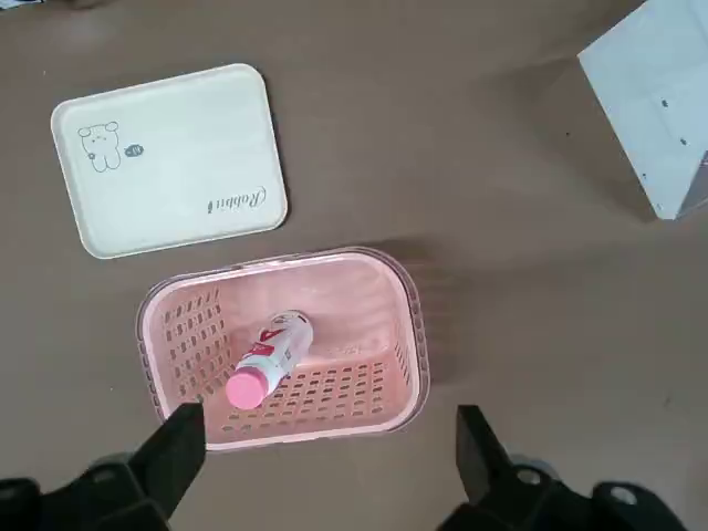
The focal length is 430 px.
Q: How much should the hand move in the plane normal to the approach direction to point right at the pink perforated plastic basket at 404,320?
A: right by 5.2 centimeters and down by 3.2 centimeters
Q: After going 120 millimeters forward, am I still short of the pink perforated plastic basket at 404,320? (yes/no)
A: yes
